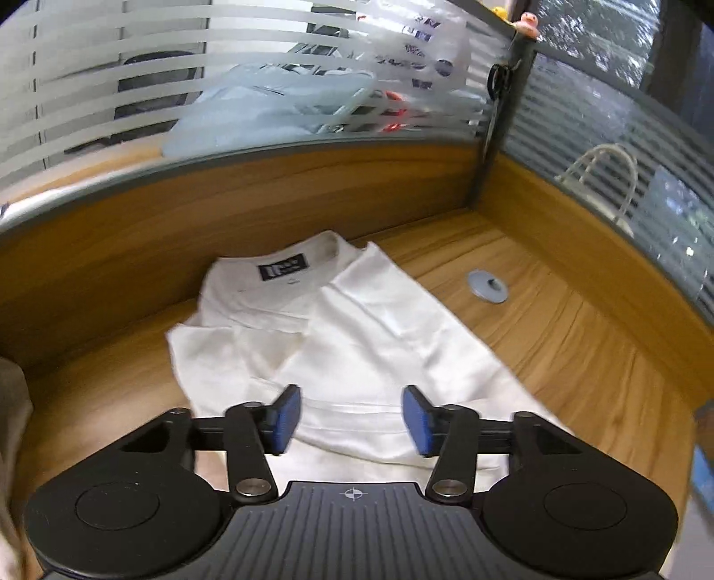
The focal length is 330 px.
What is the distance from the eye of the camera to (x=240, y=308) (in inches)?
11.76

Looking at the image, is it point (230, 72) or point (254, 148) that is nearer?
point (230, 72)

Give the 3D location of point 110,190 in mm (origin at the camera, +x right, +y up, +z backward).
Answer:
(-187, 87, -192)

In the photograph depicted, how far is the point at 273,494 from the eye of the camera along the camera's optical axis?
5.9 centimetres

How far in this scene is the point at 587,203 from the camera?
1.363 ft

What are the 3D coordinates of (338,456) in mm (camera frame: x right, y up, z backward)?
(-13, -110, -224)

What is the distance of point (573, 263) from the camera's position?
473 millimetres

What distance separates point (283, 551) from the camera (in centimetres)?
4.3

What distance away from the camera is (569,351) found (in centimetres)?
36.7

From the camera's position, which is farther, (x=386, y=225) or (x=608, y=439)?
(x=386, y=225)

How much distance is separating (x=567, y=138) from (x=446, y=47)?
0.788 ft

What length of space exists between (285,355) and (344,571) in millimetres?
243

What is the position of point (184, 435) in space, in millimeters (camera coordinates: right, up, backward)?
(-45, -34, -74)

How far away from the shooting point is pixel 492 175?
0.52m

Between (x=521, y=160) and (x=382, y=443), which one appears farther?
(x=521, y=160)

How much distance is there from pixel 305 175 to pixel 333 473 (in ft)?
0.88

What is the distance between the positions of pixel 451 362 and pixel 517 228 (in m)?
0.35

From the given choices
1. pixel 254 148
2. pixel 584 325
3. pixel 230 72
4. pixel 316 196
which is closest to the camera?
pixel 230 72

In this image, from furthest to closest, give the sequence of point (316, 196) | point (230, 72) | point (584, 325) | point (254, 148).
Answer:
point (584, 325) → point (316, 196) → point (254, 148) → point (230, 72)

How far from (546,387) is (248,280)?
13.30 inches

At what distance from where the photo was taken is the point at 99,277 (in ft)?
0.74

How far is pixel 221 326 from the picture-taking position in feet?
0.91

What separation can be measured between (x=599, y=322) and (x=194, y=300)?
57.5 centimetres
